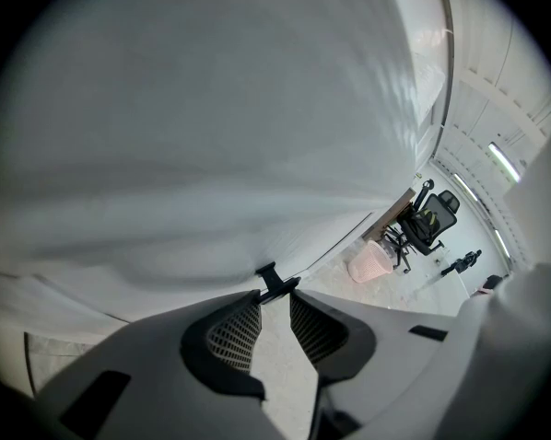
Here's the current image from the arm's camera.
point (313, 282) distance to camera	78.4 cm
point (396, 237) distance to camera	191.3 cm
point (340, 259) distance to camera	104.2 cm
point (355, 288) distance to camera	87.9 cm
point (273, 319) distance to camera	53.8 cm
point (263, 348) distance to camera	44.1 cm
